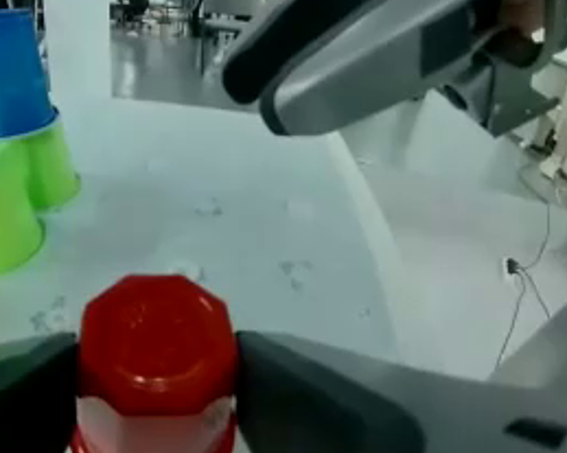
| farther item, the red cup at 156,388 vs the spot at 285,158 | The spot at 285,158. |
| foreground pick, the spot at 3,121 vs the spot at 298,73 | The spot at 298,73. |
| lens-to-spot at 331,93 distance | 10.7 cm. |
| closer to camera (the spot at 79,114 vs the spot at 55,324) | The spot at 55,324. |
